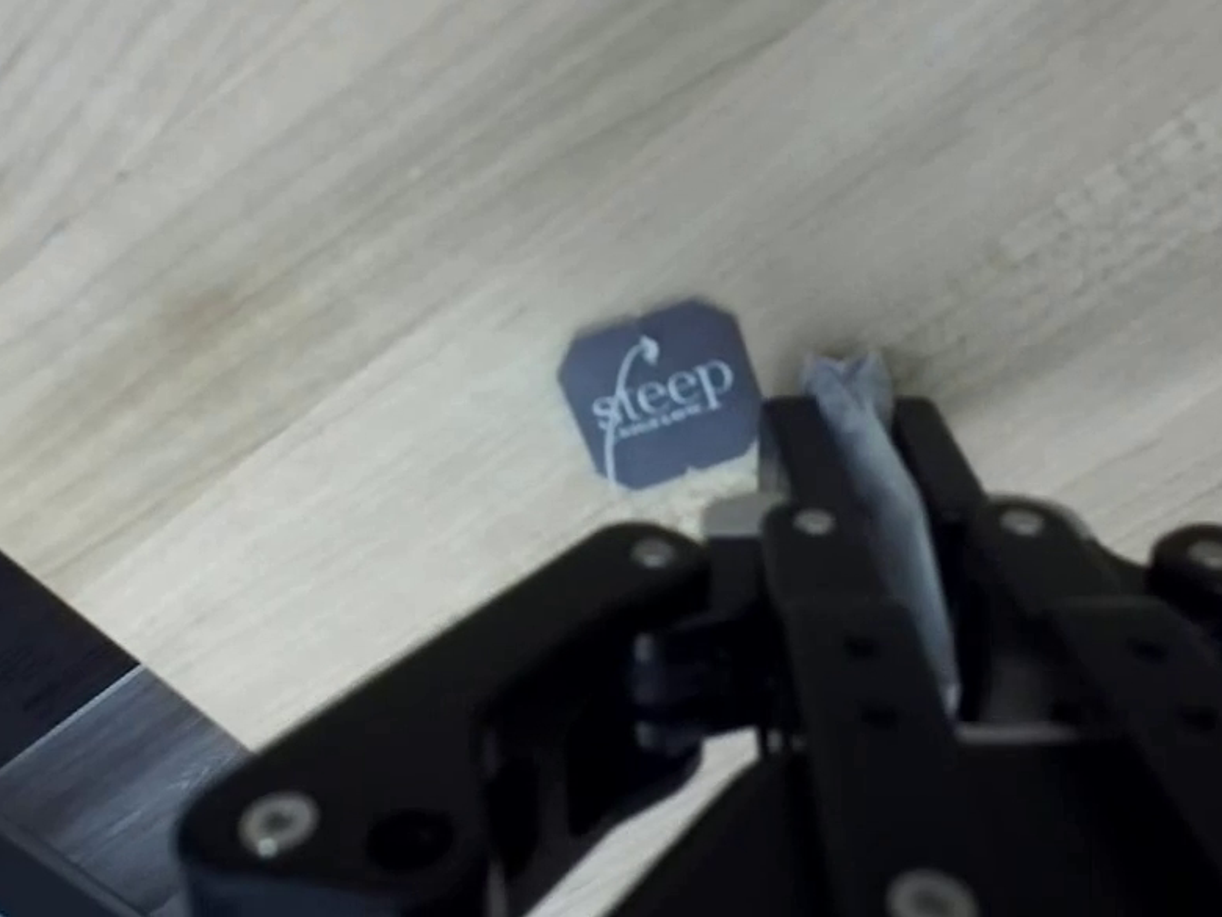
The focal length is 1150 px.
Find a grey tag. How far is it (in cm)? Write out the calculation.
Position in the image: (658, 378)
Edge pixels: (579, 423), (749, 366)
Apparent size = sqrt((749 - 579)^2 + (423 - 366)^2) = 179 px
Actual size: about 2.7 cm
Distance from the camera = focal length * actual size / apparent size = 1150 * 2.7 / 179 = 17.3 cm
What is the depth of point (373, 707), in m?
0.096
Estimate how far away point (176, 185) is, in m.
0.160
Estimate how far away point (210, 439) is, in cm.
17.7
